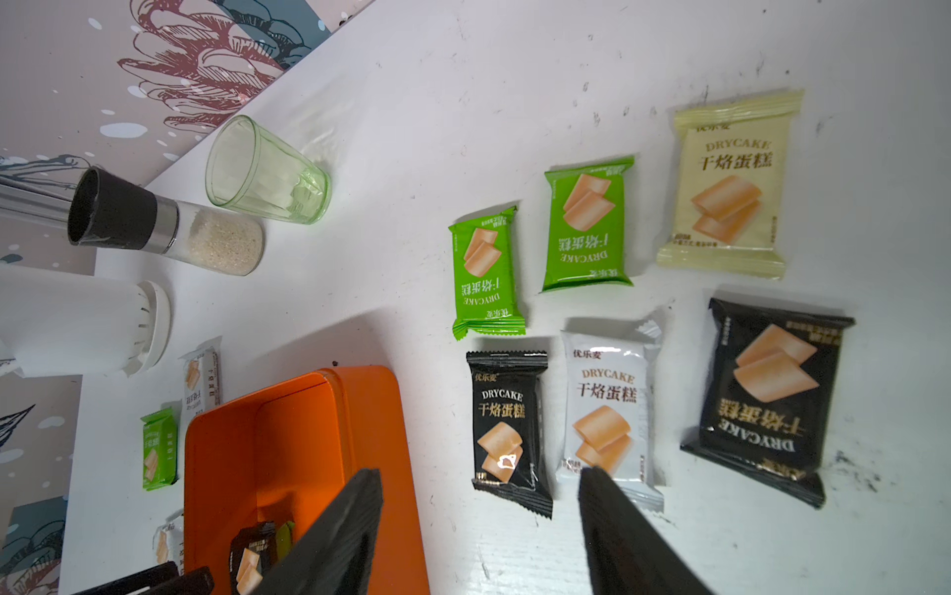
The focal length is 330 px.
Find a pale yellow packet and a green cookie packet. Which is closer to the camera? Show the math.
Pale yellow packet: pixel (734, 137), depth ≈ 17.3 cm
Green cookie packet: pixel (586, 232), depth ≈ 20.0 cm
Comparison: 17.3 < 20.0
Closer to the camera: pale yellow packet
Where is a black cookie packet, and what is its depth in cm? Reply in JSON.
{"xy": [764, 416], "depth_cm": 15.3}
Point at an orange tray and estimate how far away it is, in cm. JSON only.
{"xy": [275, 451], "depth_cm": 31.2}
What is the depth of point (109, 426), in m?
0.48
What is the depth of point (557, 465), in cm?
19.5
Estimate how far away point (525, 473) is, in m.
0.20
